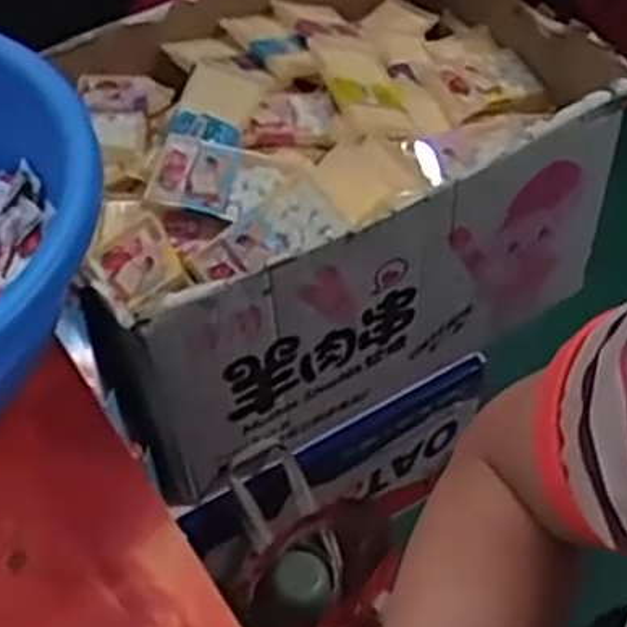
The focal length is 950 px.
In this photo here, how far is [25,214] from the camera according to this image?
0.577 meters

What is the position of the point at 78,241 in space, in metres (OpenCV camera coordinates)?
(-0.119, -0.037, 0.489)

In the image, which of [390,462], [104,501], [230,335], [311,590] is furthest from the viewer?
[390,462]

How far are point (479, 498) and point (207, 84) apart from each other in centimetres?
63.1

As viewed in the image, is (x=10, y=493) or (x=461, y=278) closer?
(x=10, y=493)

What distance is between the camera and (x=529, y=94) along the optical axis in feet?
3.271

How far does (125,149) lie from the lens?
34.57 inches

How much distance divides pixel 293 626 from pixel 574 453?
25.19 inches

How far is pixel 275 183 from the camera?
0.830 meters

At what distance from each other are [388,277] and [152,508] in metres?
0.408

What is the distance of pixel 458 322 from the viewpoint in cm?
99.6

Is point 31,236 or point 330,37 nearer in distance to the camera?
point 31,236

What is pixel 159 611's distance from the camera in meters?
0.465

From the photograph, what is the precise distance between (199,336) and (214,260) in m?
0.069

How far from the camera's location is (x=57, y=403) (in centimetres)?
53.5

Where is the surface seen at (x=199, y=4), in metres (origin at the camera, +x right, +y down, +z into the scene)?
(-0.120, -0.329, 1.011)

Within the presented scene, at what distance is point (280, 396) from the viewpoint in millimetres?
911

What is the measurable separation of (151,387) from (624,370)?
0.580 m

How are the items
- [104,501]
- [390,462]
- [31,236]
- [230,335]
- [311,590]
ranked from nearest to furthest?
[104,501], [31,236], [230,335], [311,590], [390,462]

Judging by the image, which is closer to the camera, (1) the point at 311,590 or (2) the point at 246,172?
(2) the point at 246,172

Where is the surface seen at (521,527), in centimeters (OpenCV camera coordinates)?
(8.2, 8.4, 37.0)

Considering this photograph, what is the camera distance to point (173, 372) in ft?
2.630

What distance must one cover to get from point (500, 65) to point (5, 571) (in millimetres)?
719
